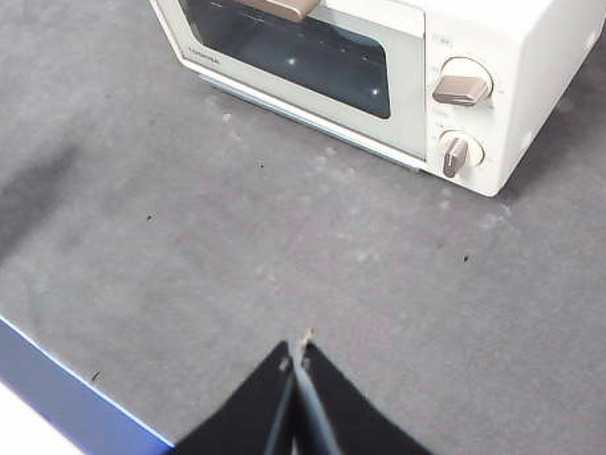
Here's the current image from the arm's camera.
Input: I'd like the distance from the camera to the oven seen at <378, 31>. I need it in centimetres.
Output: Depth: 41.8 cm.
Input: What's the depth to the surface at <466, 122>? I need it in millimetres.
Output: The depth is 438 mm.
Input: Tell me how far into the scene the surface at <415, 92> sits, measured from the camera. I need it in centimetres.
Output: Roughly 45.0 cm.
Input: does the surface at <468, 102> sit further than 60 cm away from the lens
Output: no
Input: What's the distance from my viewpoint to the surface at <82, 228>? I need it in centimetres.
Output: Maybe 59.3 cm.
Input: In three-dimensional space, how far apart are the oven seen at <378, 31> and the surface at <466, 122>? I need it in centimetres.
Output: Approximately 9.1 cm.
